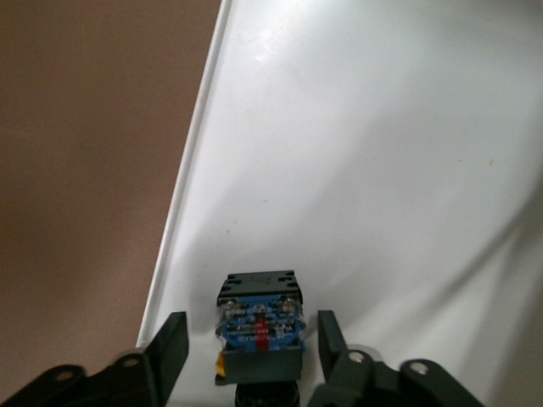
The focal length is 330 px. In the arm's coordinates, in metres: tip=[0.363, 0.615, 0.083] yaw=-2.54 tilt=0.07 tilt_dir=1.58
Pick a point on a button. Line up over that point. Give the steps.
Button: at (259, 326)
Where the gripper would land: (251, 324)
Offset right in the image: about 0.006 m
Offset up in the image: about 0.014 m
Image right, in the arm's axes = (cos(yaw), sin(yaw)) = (cos(-2.54), sin(-2.54)) = (-0.824, -0.566)
Image up, in the arm's axes = (-sin(yaw), cos(yaw)) = (0.566, -0.824)
Move = offset right * image right + offset up * image up = 0.006 * (-0.824, -0.566) + 0.014 * (0.566, -0.824) = (0.003, -0.015) m
New position = tip + move = (0.363, 0.615) + (0.003, -0.015) = (0.366, 0.600) m
Length of the move = sqrt(0.003^2 + (-0.015)^2) = 0.015 m
Lined up to begin with (within 0.02 m)? 0.015 < 0.02, so yes
